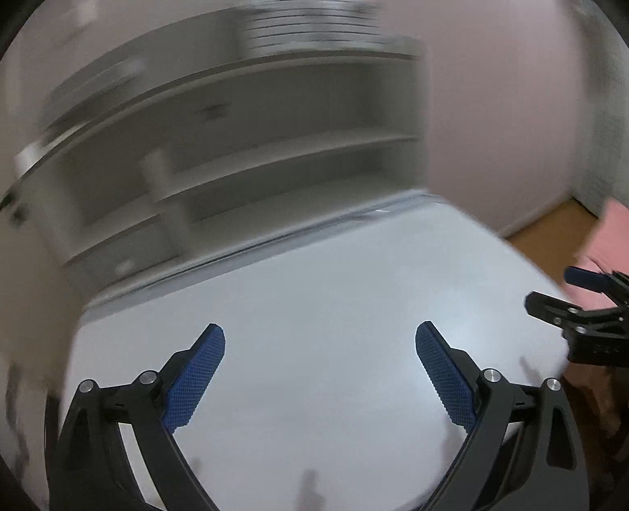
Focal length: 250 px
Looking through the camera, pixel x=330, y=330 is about 0.275 m away.
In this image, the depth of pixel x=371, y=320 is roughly 0.279 m.
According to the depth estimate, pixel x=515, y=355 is 0.199 m from the camera.
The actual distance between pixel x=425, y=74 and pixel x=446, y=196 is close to 0.453 m.
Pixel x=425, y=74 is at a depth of 0.523 m.
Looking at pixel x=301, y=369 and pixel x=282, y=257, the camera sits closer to pixel x=301, y=369.
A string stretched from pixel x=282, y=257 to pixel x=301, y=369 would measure 0.190 m.
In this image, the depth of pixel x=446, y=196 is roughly 0.816 m.
